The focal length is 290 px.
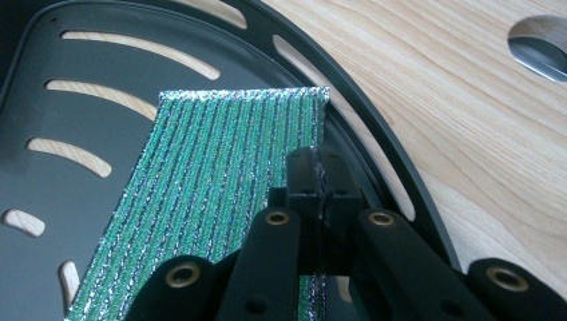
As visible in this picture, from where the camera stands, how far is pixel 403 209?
0.12 meters

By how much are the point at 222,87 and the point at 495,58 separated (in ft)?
0.53

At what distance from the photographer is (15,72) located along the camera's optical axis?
181 mm

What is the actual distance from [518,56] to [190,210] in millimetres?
218

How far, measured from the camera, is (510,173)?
14.3cm

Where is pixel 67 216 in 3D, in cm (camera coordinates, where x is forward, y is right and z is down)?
(14.6, -10.9, 2.8)

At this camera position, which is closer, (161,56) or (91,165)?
(91,165)

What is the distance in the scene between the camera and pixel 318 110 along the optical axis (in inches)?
5.79

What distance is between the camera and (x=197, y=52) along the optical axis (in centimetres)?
18.1

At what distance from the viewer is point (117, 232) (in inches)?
4.76

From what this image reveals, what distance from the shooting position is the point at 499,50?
17.1 centimetres

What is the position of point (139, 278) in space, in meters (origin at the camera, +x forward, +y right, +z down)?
(0.106, -0.052, 0.043)

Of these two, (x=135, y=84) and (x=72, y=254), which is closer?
(x=72, y=254)

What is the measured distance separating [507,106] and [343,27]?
0.10 m

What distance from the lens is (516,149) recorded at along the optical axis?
0.483 ft

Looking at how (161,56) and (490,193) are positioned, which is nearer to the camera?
(490,193)

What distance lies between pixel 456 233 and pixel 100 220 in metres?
0.17
